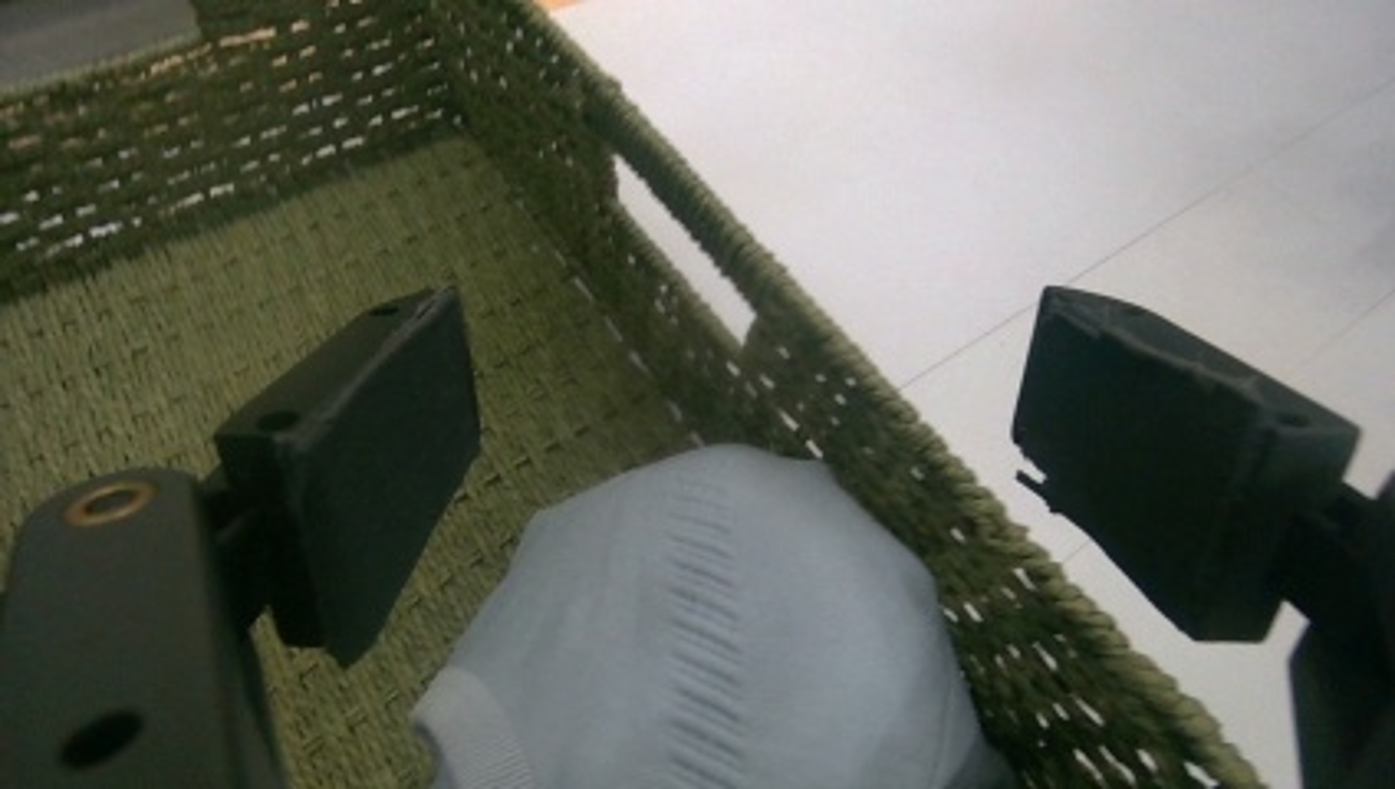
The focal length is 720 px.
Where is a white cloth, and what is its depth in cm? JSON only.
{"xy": [725, 642], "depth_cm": 15.6}
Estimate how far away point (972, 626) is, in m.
0.18
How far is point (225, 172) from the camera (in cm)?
31.3
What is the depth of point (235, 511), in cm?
6.9
